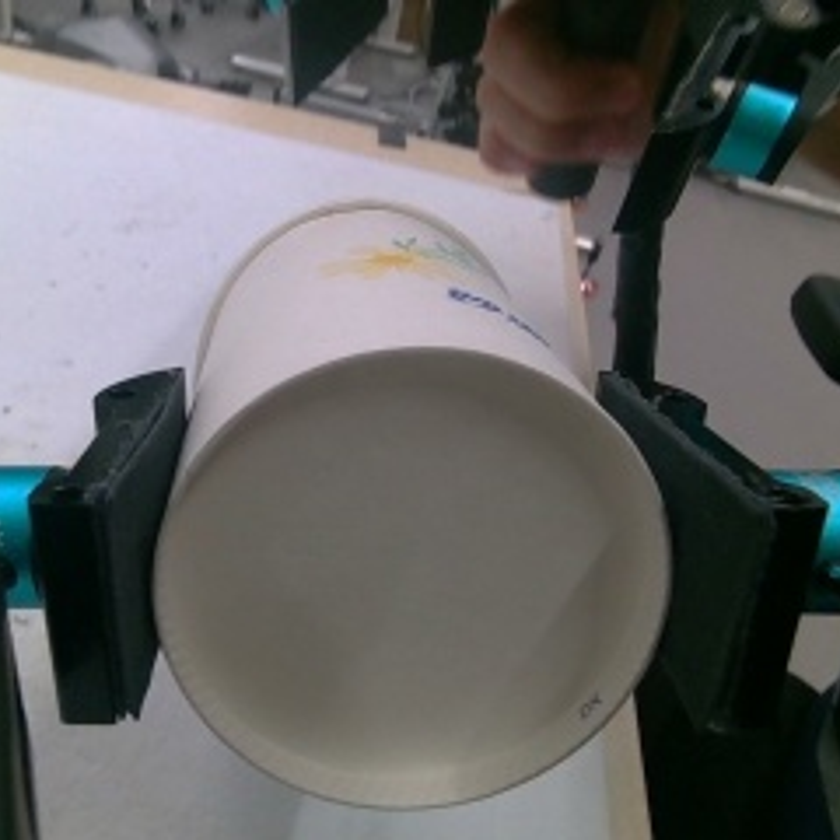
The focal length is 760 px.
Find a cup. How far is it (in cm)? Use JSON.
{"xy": [404, 526], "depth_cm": 7.8}
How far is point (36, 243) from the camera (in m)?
0.342
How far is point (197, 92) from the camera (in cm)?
58.1
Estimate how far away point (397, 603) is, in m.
0.081
